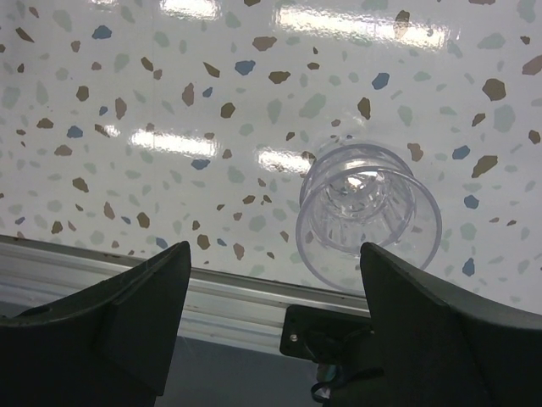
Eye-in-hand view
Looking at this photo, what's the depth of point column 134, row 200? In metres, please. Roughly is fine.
0.36 metres
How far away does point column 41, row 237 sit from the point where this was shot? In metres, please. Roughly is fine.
0.39 metres
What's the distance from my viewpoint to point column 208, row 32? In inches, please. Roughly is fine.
11 inches
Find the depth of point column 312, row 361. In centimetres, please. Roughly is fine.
40 centimetres
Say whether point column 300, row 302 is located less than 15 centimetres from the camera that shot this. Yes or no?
No
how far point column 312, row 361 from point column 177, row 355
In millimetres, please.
176 millimetres
